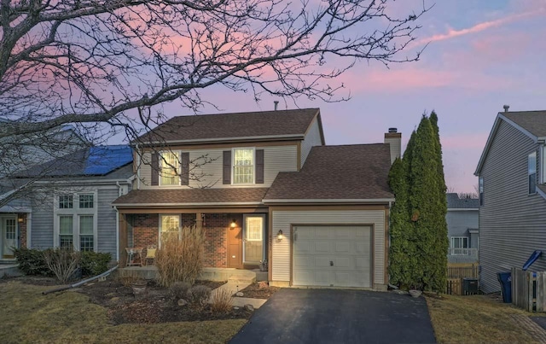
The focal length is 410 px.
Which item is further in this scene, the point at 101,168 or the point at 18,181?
the point at 101,168

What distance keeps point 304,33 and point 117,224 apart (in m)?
13.9

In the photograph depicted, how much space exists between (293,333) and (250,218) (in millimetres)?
7871

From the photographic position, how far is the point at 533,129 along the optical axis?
1402 centimetres

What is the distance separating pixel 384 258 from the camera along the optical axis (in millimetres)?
12711

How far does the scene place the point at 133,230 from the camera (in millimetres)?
17047

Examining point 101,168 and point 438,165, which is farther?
point 101,168

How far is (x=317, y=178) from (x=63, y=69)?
33.6ft

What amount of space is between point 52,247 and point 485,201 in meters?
19.9

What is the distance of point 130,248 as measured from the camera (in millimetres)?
16469

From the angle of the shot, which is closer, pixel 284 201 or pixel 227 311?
pixel 227 311

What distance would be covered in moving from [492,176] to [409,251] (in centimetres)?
874

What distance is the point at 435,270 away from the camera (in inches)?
493

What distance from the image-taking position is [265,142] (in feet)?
52.4

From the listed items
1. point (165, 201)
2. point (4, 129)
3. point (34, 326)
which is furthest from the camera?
point (165, 201)

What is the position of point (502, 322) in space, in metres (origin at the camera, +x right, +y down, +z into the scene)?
(5.24, 3.44, 9.31)

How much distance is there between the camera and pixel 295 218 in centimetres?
1347

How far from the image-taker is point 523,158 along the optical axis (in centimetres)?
1479

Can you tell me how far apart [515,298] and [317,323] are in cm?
667

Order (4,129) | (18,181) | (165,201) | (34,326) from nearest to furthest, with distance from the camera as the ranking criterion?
(4,129) < (34,326) < (18,181) < (165,201)

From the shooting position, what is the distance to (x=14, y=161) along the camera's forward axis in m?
8.70

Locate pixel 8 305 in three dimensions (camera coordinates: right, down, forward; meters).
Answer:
(-7.08, 3.56, 10.88)

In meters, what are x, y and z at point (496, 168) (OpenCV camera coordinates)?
(9.96, -0.15, 18.09)
